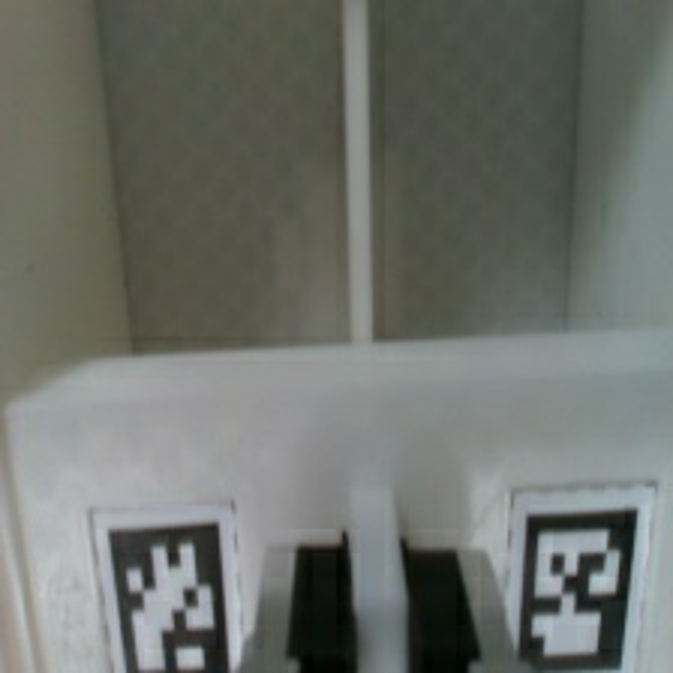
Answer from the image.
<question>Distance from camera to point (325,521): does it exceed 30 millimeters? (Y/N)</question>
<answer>Y</answer>
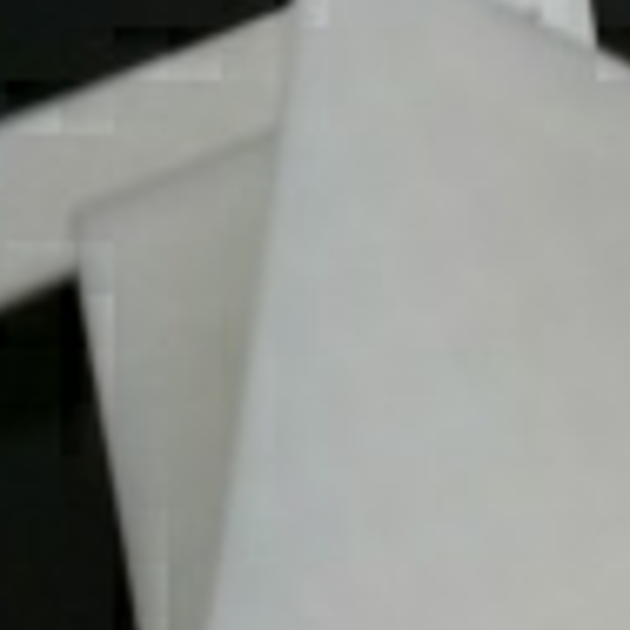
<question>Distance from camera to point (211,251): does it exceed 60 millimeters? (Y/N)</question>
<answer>Y</answer>
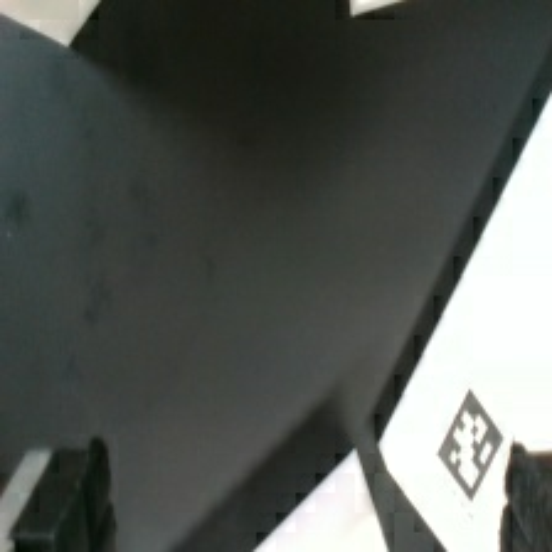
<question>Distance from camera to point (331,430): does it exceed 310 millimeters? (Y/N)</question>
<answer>N</answer>
